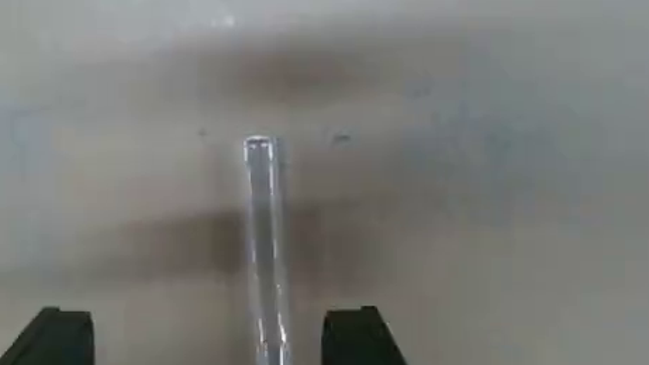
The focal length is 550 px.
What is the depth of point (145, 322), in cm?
26.3
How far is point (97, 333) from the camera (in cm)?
26.5
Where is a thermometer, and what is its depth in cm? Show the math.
Location: (268, 298)
Endpoints: (251, 309), (289, 306)
Apparent size = sqrt((289 - 251)**2 + (309 - 306)**2) = 38 px
Real size ~ 1.8 cm
Distance from the camera = focal length * real size / apparent size = 550 * 1.8 / 38 = 26.1 cm
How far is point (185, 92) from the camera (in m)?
0.239
